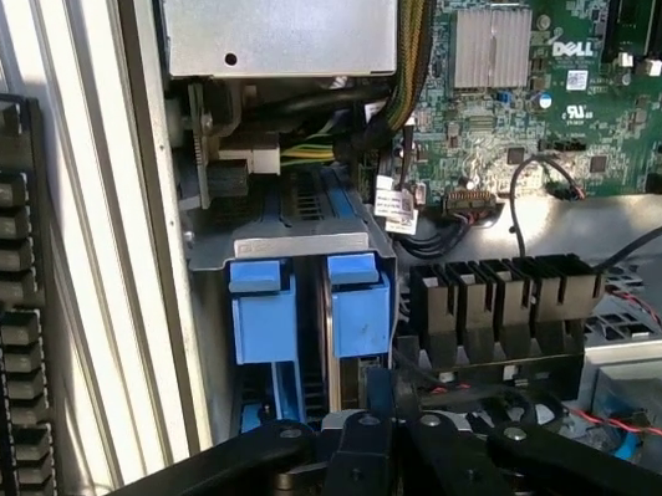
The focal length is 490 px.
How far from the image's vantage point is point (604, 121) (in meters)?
0.302

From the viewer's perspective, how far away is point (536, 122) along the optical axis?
0.978ft

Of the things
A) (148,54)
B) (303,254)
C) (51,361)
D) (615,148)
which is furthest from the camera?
(51,361)

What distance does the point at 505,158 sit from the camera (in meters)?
0.305

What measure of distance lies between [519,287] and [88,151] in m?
0.262

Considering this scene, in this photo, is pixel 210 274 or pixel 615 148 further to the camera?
pixel 615 148

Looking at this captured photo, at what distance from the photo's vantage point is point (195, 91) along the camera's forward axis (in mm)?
158

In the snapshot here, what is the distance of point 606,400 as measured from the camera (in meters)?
0.262

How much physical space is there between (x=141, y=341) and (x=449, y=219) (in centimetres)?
23.2

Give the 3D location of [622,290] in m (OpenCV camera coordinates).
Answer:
(0.191, 0.028, 0.311)

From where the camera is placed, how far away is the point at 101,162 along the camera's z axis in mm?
304

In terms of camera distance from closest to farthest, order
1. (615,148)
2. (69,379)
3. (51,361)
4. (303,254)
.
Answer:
(303,254), (615,148), (51,361), (69,379)

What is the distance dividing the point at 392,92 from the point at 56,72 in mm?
200

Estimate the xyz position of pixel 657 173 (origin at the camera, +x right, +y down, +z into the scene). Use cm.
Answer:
(22.1, -5.0, 31.7)

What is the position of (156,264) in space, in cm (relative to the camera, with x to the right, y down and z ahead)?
(-11.7, 1.1, 33.2)

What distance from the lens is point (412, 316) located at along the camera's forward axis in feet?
0.893

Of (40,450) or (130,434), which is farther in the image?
(130,434)

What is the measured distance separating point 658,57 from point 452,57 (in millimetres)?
126

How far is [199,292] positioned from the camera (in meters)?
0.168

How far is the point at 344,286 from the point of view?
0.573 ft

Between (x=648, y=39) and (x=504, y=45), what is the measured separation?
7.8 centimetres

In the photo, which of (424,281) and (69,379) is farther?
(69,379)

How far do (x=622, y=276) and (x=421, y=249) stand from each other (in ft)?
0.464
